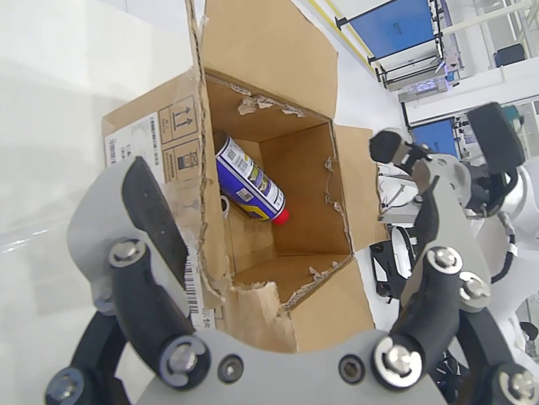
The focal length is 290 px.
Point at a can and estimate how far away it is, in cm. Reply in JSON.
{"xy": [244, 182], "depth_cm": 42.3}
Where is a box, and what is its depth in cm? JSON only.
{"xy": [322, 165], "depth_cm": 50.0}
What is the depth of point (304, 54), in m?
0.39
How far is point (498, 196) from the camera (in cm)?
32.8
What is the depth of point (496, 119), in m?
0.27
